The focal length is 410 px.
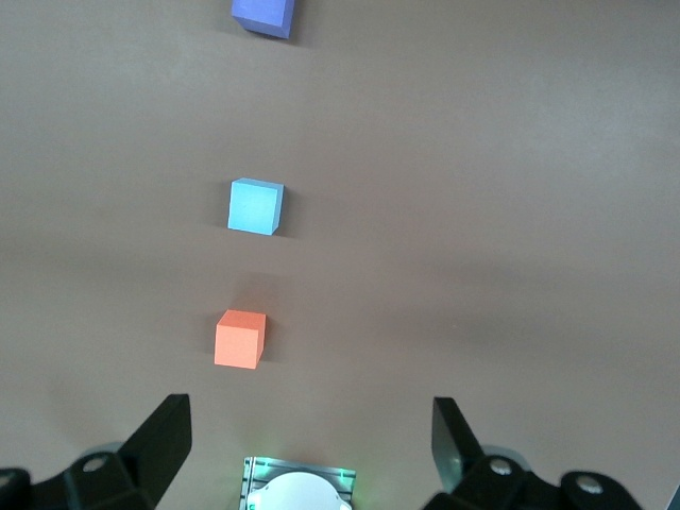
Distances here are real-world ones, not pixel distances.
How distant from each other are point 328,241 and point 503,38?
35.7 cm

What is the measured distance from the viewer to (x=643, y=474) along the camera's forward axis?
28.50 inches

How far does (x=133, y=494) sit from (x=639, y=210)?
27.75 inches

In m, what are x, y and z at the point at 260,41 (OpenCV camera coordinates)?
(-0.107, -0.280, 0.533)

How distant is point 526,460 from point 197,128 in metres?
0.764

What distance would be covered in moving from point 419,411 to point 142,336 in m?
0.467

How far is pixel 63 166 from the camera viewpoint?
576mm

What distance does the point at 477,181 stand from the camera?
1.913ft

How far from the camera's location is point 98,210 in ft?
1.948

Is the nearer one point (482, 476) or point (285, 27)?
point (482, 476)

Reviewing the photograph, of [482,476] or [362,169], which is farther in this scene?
[362,169]

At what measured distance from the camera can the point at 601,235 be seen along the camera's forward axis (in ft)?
1.985

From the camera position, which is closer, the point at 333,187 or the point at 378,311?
the point at 333,187

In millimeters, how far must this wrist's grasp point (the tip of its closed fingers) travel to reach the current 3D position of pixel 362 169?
455

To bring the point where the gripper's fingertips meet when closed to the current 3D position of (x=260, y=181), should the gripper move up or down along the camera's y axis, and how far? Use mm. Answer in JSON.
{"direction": "up", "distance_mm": 167}

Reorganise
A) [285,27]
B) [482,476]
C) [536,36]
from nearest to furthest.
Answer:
1. [482,476]
2. [285,27]
3. [536,36]

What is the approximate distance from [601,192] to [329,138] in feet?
1.306

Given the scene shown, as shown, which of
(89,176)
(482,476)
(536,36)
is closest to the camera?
(482,476)

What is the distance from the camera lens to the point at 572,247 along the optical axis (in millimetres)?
610

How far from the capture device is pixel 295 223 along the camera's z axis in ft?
1.970

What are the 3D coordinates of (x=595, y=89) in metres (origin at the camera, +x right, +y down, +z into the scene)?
(0.341, -0.225, 0.550)

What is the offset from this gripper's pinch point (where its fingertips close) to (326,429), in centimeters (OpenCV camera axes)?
(-1.6, 23.5, 53.4)

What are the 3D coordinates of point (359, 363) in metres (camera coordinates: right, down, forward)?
(0.027, 0.173, 0.663)

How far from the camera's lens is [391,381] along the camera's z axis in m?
0.672

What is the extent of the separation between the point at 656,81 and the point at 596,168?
0.129 meters

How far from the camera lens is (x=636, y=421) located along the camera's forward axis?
0.694 meters

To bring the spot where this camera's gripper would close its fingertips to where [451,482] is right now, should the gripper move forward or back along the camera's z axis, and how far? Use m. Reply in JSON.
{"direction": "back", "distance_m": 0.039}
